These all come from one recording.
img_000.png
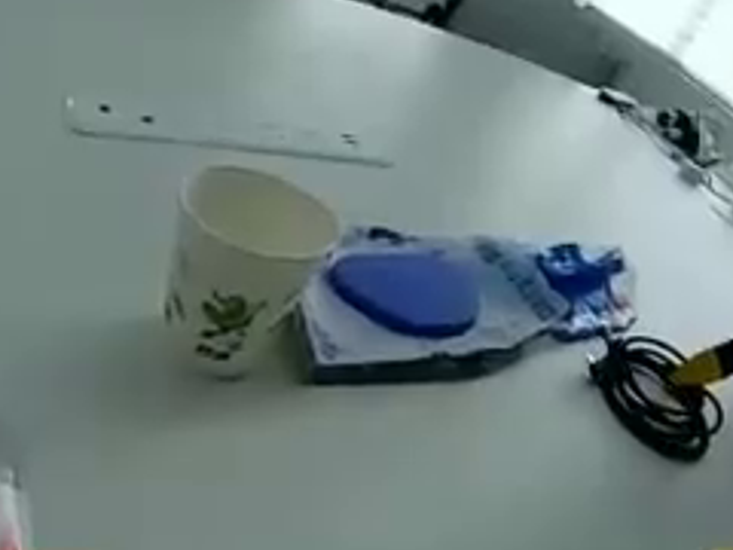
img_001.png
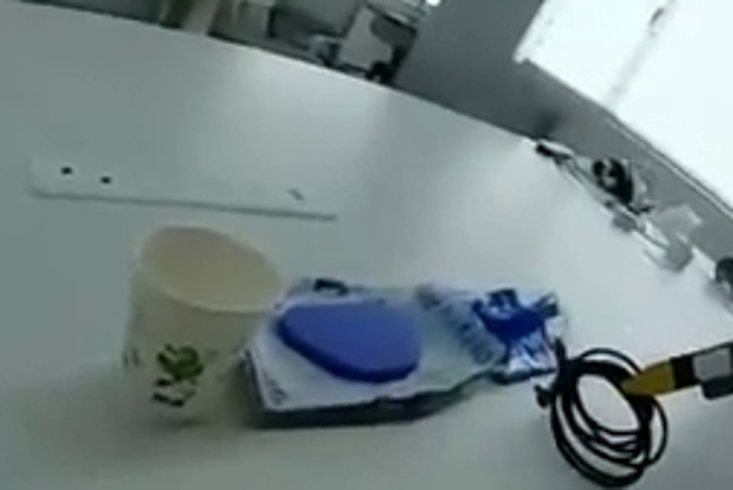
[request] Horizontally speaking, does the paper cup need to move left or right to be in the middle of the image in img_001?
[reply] right
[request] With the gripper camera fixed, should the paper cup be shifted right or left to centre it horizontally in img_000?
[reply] right
